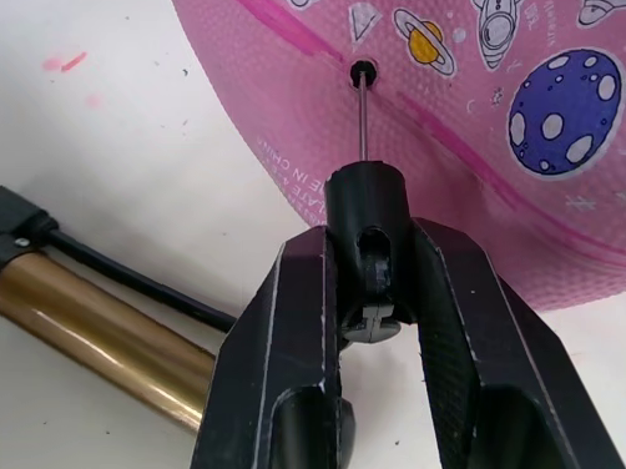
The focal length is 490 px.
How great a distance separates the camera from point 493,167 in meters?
0.11

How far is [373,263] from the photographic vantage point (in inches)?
3.52

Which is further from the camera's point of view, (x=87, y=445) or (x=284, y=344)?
(x=87, y=445)

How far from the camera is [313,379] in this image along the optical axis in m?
0.06

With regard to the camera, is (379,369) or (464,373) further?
(379,369)

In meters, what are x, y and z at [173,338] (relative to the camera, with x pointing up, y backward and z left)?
(-0.041, -0.195, 0.054)

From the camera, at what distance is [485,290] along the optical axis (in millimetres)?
72

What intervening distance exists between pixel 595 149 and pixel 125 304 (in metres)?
0.17

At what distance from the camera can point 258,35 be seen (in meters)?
0.12

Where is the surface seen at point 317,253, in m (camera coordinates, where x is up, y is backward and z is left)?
(-0.003, -0.084, -0.001)

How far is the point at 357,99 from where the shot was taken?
11.8 centimetres

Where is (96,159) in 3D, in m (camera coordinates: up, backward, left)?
(0.034, -0.221, 0.098)

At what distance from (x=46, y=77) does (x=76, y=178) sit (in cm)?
5.2

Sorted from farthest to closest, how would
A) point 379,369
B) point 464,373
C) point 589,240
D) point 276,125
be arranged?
point 379,369
point 276,125
point 589,240
point 464,373

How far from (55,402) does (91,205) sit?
0.09 meters

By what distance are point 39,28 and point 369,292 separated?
22.8 cm

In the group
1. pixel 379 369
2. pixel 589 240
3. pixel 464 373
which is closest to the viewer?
pixel 464 373

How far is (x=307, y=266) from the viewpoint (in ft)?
0.26

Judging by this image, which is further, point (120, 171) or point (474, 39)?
point (120, 171)

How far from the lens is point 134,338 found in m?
0.19

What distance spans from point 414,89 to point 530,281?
52 mm

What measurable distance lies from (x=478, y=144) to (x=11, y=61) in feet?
0.75

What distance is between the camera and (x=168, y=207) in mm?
214
